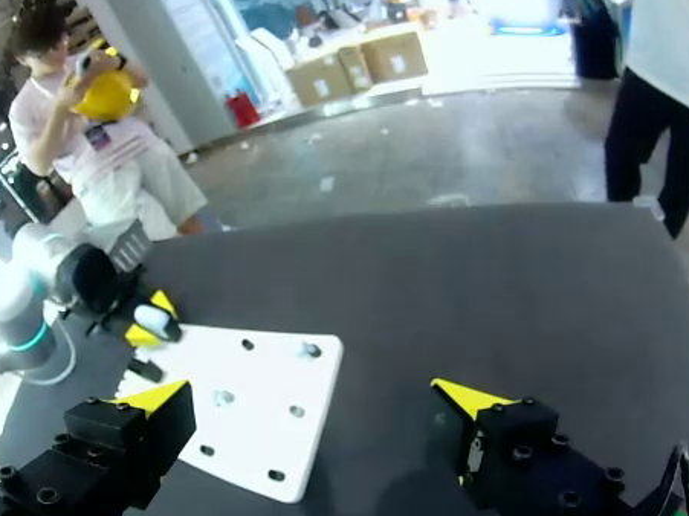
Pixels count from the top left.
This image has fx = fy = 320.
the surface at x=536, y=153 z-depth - 5.0 feet
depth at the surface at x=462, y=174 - 5.3 feet
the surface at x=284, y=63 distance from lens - 9.5 feet
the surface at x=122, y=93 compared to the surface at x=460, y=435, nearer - the surface at x=460, y=435
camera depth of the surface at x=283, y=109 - 10.6 feet
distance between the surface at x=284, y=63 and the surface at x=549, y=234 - 11.1 feet
